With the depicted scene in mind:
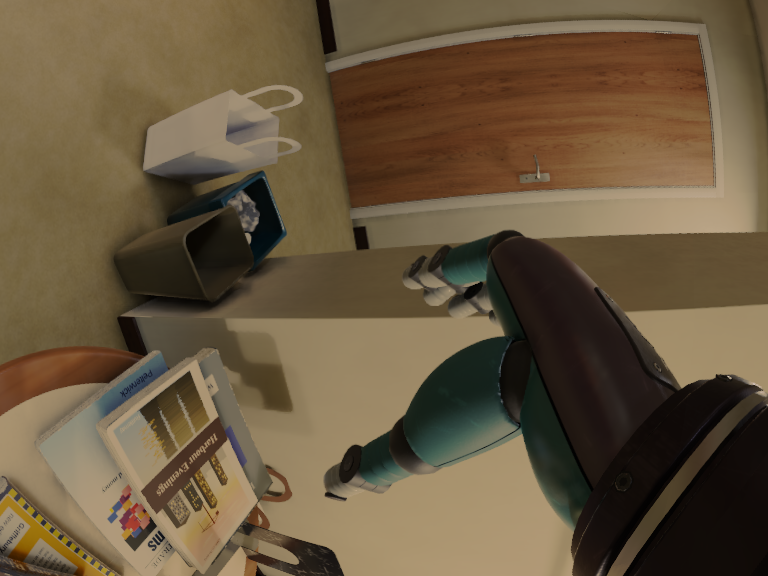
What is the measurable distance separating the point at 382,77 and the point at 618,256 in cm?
162.9

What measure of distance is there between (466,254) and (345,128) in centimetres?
206.3

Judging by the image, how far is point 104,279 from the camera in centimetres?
80.9

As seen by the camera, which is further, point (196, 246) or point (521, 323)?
point (196, 246)

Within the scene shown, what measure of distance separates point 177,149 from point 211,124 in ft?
0.412

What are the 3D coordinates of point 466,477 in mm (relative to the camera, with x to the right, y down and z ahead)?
(150, 345, 653)

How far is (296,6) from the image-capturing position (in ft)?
5.283

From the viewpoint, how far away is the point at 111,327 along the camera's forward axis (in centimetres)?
82.3

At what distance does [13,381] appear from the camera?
0.277m

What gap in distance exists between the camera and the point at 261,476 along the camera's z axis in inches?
22.89

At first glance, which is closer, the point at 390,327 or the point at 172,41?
the point at 390,327

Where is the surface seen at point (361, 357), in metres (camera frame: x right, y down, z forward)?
(-0.036, 0.112, 0.632)

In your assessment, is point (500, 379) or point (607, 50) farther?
point (607, 50)

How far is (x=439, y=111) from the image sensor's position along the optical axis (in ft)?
6.018

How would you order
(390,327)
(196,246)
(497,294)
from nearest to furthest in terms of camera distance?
(497,294), (390,327), (196,246)

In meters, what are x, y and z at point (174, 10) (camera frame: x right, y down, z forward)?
(-0.679, -0.899, 0.932)

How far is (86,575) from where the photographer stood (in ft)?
0.918

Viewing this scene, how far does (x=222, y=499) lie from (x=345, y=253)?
0.733 m

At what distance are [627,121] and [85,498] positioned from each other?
220.6 cm

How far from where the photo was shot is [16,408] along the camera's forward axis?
275 millimetres

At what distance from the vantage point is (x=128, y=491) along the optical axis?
369 millimetres

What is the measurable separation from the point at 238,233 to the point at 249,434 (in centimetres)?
48.3

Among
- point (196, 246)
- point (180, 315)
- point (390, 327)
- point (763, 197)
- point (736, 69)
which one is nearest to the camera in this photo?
point (390, 327)
